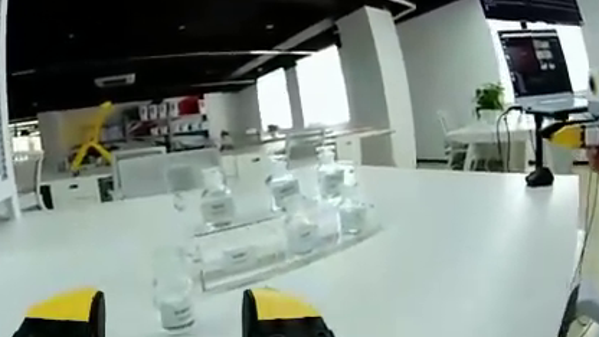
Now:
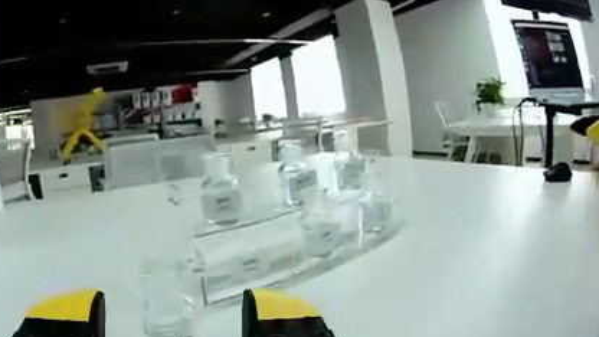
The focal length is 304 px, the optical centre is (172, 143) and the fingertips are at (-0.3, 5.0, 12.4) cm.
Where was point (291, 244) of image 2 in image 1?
[276, 244]
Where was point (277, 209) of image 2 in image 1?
[263, 214]
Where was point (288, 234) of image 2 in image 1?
[273, 235]
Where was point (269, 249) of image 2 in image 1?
[257, 247]
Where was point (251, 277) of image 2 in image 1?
[240, 268]
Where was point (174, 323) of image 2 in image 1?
[178, 297]
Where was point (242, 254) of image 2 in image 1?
[232, 249]
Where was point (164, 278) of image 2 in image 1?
[170, 264]
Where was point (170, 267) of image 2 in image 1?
[176, 255]
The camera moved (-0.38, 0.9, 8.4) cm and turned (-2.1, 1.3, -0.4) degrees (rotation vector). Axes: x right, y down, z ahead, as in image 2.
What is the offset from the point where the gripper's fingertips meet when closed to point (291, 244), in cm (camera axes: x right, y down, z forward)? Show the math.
Match in image 1: (276, 244)
Lens distortion: too large to triangulate
Depth by eye ≈ 32.2 cm
Right of the camera ≈ 13.9 cm
Down from the camera ≈ 11.7 cm
From the fingertips = (right, down, depth) − fingertips = (13.9, 11.7, 32.2) − (-0.3, 5.0, 12.4) = (14.2, 6.7, 19.8) cm
Would closing now pinch that exact spot? no
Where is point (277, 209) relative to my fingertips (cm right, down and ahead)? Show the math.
Match in image 1: (263, 214)
Lens distortion: small
Corrected for the turn = (263, 214) rotated by (2.1, -1.3, 0.4) degrees = (254, 203)
Disparity in x = 254 − 277 = -23 px
Pixels from centre = 254 − 172 = 82 px
Depth = (focal length × move right − pixels from centre × move ahead) / disparity = (304 × (-0.38) − 82 × 8.4) / (-23) = (-115.52 − 688.8) / (-23) = -804.32 / (-23) = 35.0 cm
Right of the camera ≈ 12.8 cm
Down from the camera ≈ 8.1 cm
From the fingertips = (right, down, depth) − fingertips = (12.8, 8.1, 35.0) − (-0.3, 5.0, 12.4) = (13.1, 3.1, 22.6) cm
Would closing now pinch that exact spot? no
